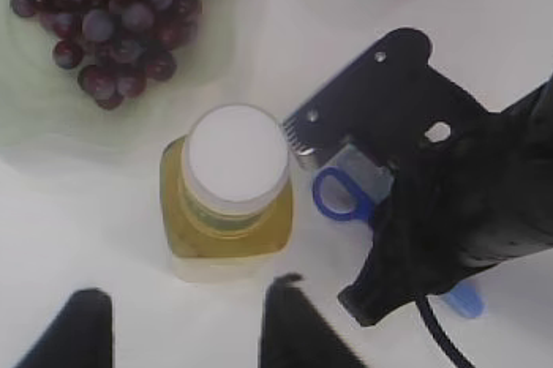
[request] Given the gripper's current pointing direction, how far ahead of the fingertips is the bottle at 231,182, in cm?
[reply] 15.3
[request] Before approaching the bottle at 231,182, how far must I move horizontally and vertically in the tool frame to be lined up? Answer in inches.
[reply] 0.7 right; 1.6 down
